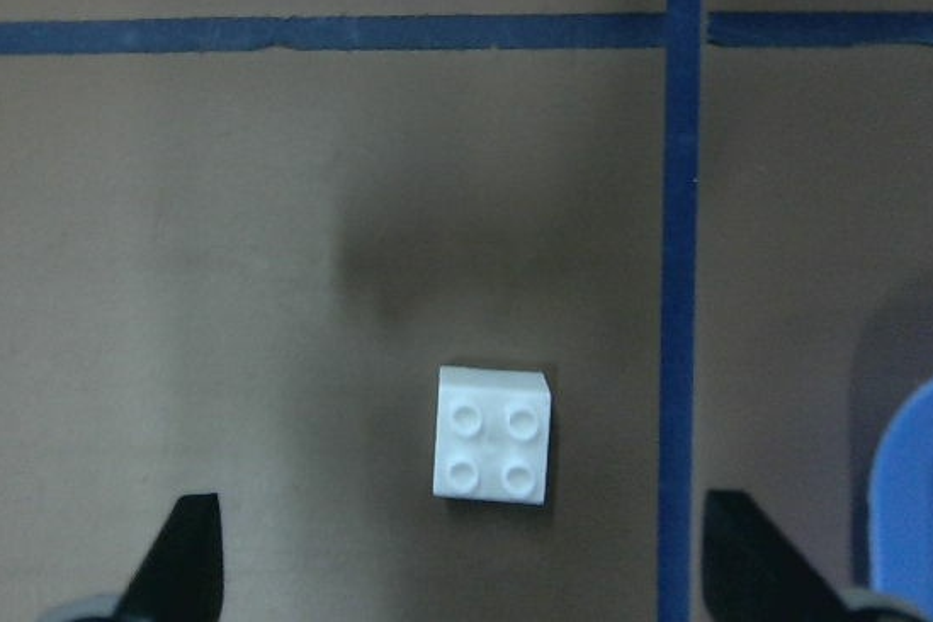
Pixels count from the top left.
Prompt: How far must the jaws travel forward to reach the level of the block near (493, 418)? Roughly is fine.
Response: 6 cm

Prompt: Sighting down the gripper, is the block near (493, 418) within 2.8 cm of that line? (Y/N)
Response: Y

